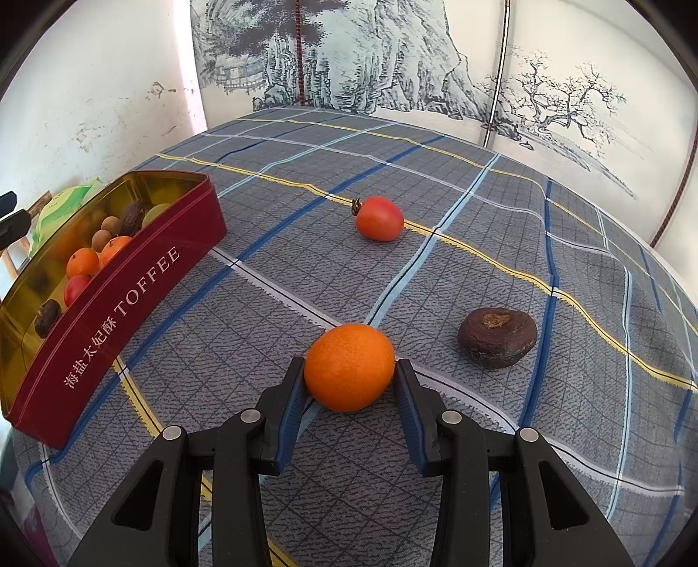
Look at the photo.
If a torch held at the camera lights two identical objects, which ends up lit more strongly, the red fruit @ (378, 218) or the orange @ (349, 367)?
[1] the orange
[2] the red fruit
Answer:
[1] the orange
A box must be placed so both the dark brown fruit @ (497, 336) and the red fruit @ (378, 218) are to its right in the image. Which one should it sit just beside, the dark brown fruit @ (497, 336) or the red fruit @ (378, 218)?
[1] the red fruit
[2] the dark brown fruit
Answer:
[1] the red fruit
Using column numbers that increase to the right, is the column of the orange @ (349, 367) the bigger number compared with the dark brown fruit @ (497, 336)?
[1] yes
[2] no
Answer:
[2] no
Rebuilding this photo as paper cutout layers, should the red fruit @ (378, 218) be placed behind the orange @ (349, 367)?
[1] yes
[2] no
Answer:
[1] yes
